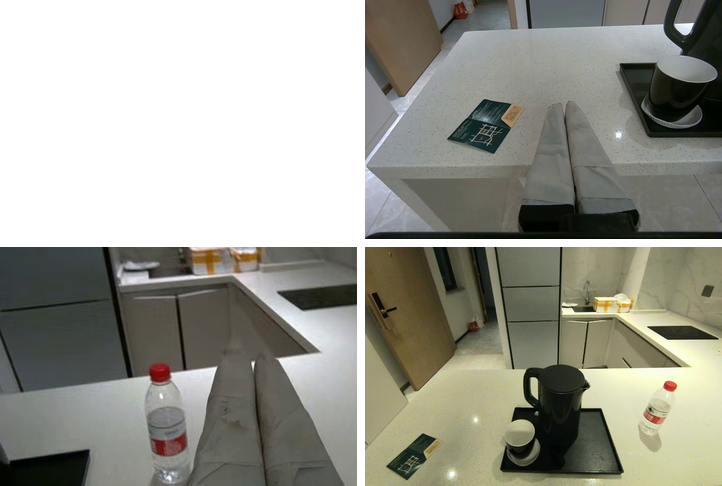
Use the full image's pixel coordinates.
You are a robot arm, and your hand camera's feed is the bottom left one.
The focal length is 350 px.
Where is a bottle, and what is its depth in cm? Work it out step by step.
Position in the image: (166, 425)
Edge pixels: (147, 426), (185, 421)
Apparent span = √((185 - 147)² + (426 - 421)²) = 38 px
Actual span ≈ 6.3 cm
Distance = focal length · actual span / apparent span = 350 · 6.3 / 38 = 58.0 cm
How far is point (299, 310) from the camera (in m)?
1.40
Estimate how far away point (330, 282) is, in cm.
176.2
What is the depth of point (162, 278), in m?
1.99
